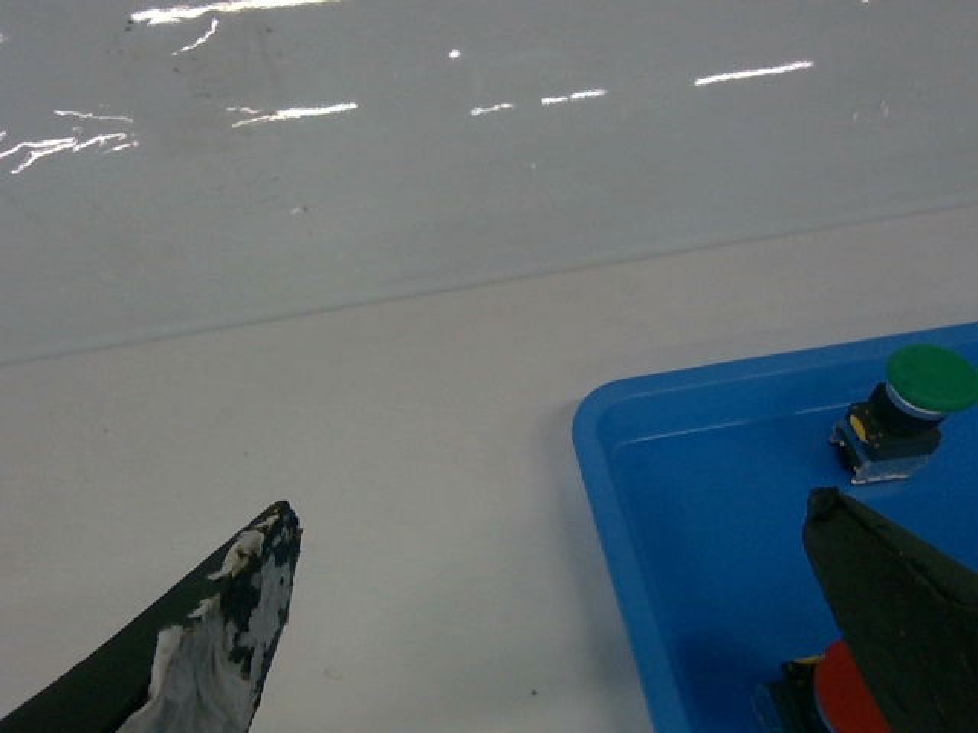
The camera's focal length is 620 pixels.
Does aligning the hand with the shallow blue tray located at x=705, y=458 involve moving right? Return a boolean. True
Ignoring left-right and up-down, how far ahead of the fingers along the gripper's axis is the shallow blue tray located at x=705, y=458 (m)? About 0.198 m.
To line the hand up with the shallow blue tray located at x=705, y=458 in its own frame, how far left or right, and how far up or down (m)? 0.105 m right, 0.140 m down.
